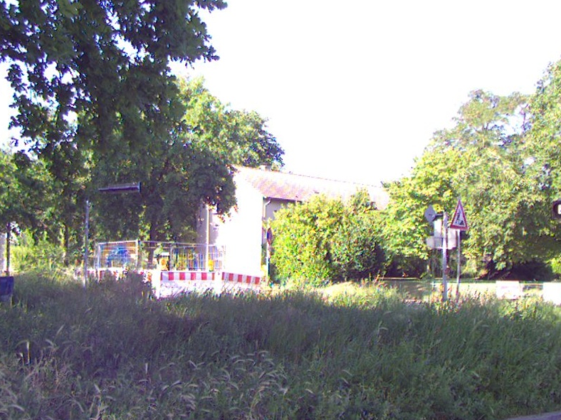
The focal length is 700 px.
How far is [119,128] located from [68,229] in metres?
31.8

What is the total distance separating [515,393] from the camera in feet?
24.9

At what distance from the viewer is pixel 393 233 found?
42.5 metres

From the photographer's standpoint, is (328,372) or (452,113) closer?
(328,372)

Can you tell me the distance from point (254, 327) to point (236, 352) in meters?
0.99

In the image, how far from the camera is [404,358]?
6.71m

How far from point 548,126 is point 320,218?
61.0 feet

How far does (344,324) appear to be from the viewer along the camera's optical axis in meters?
9.22

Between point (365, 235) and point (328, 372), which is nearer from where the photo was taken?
point (328, 372)

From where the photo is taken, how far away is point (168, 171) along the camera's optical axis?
1225 inches

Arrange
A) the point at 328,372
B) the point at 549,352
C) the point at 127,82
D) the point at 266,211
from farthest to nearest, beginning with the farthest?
the point at 266,211
the point at 549,352
the point at 328,372
the point at 127,82

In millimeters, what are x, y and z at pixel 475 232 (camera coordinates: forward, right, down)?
(39362, 10263, 1241)

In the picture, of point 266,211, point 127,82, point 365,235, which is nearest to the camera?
point 127,82

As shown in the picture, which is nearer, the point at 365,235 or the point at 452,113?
the point at 365,235

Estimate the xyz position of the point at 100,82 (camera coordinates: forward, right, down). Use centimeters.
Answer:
(671, -175, -120)

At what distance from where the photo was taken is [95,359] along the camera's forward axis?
6708 millimetres

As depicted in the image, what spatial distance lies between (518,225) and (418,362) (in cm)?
2779

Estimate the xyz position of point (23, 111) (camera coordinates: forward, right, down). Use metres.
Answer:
(7.58, -2.87, -1.06)

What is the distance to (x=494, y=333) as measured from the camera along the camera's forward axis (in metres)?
8.18

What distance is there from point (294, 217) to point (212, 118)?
1697 centimetres

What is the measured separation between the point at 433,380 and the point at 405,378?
0.80 ft

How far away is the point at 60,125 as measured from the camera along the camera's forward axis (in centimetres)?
750

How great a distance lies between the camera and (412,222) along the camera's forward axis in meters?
41.4
